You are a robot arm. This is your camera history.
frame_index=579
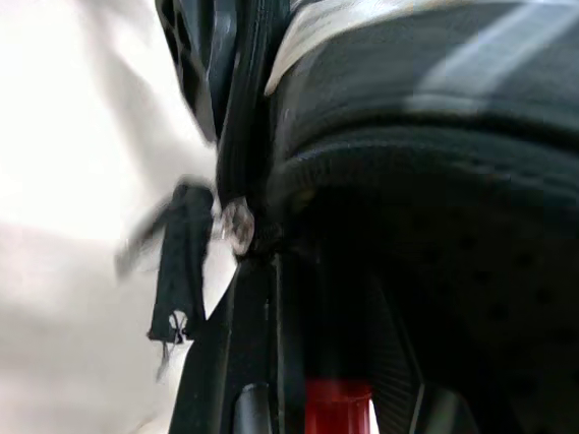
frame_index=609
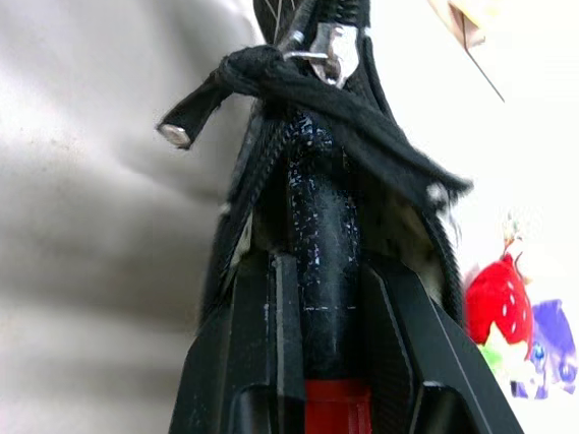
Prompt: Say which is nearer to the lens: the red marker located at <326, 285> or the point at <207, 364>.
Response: the point at <207, 364>

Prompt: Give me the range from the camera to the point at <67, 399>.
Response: about 112 mm

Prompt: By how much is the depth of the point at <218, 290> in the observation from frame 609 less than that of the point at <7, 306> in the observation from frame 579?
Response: 28 mm

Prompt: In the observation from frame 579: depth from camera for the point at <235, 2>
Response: about 90 mm

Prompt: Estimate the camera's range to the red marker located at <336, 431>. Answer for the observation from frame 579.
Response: about 75 mm

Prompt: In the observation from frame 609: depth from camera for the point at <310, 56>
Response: about 91 mm

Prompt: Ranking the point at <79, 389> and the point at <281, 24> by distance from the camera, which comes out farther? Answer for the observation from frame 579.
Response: the point at <79, 389>

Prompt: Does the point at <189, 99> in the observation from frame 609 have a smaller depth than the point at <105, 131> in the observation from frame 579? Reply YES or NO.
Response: YES

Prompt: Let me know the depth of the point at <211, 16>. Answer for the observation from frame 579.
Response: about 90 mm

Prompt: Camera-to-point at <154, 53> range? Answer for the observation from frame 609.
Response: about 160 mm

